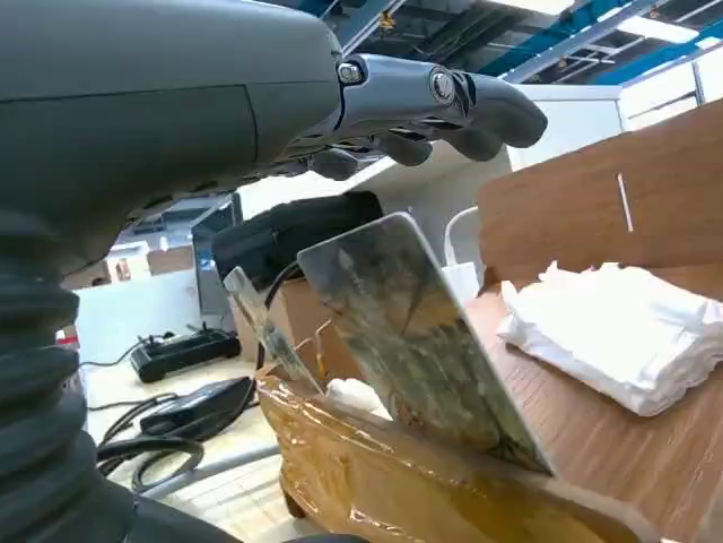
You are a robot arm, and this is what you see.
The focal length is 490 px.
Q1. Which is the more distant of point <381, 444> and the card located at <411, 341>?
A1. point <381, 444>

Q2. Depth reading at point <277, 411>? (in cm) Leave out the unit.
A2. 20.6

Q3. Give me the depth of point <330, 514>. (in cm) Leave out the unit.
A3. 17.8

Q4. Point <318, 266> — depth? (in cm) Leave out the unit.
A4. 10.5

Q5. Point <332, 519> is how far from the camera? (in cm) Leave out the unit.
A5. 17.8

